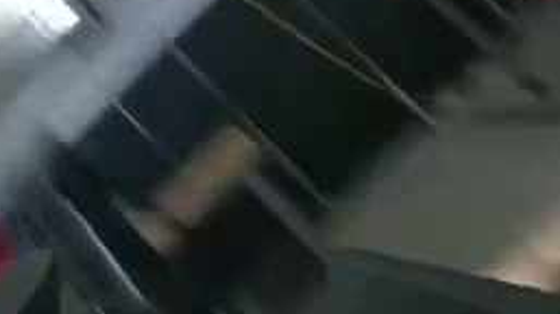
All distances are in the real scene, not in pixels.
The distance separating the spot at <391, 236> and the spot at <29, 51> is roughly 2.28 m.
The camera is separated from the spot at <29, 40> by 4.00 m.
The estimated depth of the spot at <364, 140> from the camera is 4.45 m.
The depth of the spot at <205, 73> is 4.33 m.
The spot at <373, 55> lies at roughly 4.43 m from the camera.
